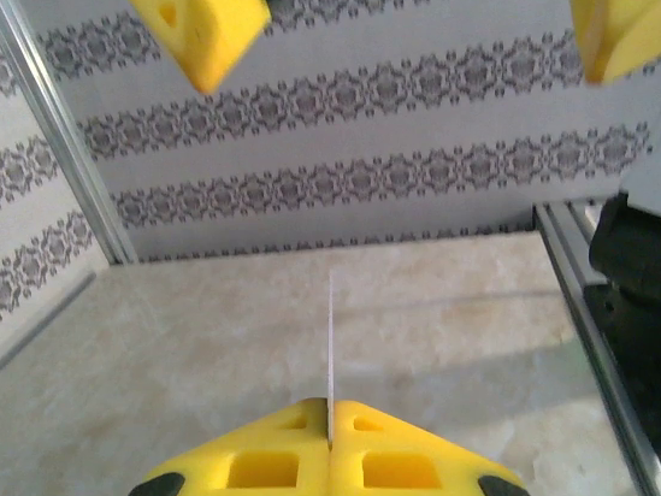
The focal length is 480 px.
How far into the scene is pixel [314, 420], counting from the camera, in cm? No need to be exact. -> Approx. 8 centimeters
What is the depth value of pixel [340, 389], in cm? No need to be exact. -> Approx. 47 centimeters
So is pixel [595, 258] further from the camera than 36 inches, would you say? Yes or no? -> No
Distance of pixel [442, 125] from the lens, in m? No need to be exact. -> Approx. 0.68 meters
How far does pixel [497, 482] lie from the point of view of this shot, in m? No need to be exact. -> Approx. 0.06 meters
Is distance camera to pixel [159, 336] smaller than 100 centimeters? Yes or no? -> Yes
